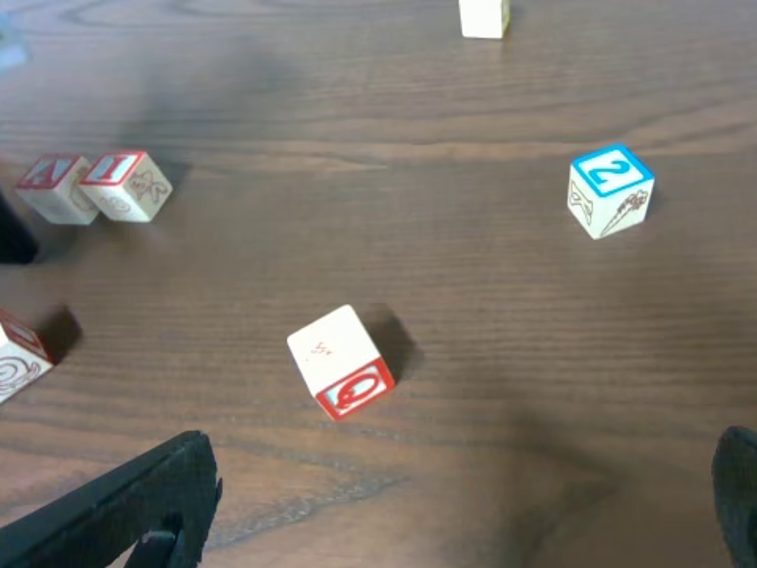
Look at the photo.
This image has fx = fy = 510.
How much must you move, and which ways, to put your fingers on the white cube at (611, 183), in inches? -> right by 2.8 / up by 0.5 / forward by 6.5
Along the gripper's pointing direction, how far is the fingertip plane from the block at (338, 357), in inches? -> 4.0
How much further along its pointing direction must the tool tip go to reach the level of the swirl drawing at (8, 373), in inches? -> 4.8
Am I to the right of the block at (338, 357), meaning I should slide left? -> Yes
which way to nudge the arm for the swirl drawing at (8, 373), left or right -> left
